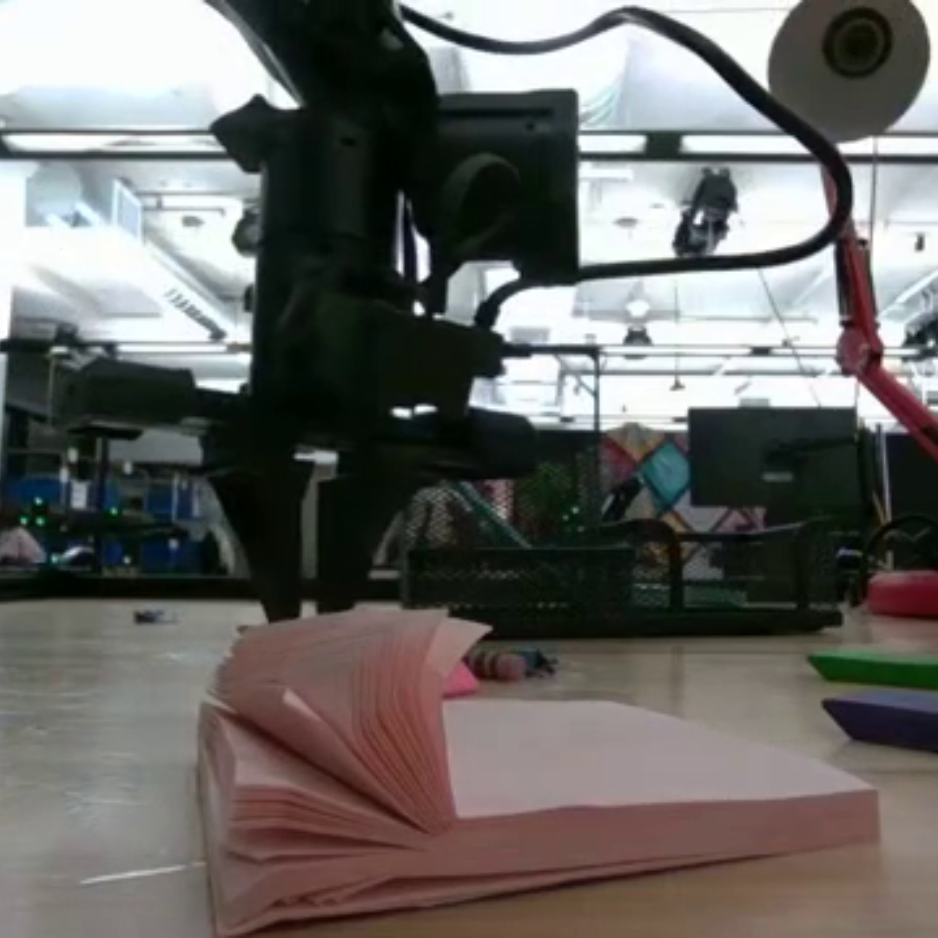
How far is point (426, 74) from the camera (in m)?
0.32
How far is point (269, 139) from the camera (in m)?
0.34
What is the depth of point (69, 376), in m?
0.27
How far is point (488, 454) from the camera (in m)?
0.35
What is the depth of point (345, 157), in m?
0.33
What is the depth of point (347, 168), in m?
0.33
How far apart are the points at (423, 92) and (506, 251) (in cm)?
6.8
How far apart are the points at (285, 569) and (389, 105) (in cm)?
18.7
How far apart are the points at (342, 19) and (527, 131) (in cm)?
8.1
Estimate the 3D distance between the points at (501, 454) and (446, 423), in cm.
3.0
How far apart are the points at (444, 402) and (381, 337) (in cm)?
3.2
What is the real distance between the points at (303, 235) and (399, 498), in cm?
10.7
